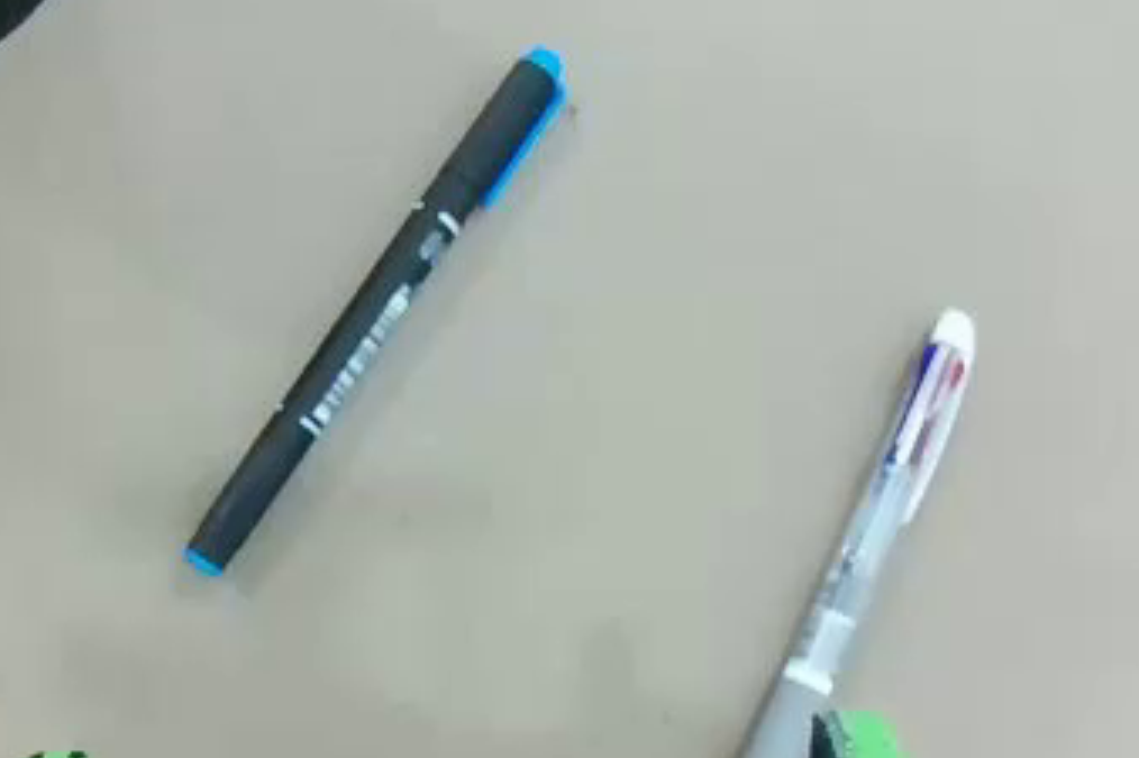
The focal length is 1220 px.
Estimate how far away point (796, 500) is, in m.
0.26
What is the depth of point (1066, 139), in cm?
28.0
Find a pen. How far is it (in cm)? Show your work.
Location: (517, 116)
Edge pixels: (200, 571), (555, 58)
Size in the image = √((555 - 200)² + (571 - 58)²) = 624 px
True size ≈ 13.1 cm
Depth = focal length × true size / size in the image = 1220 × 13.1 / 624 = 25.6 cm
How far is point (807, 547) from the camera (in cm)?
26.0
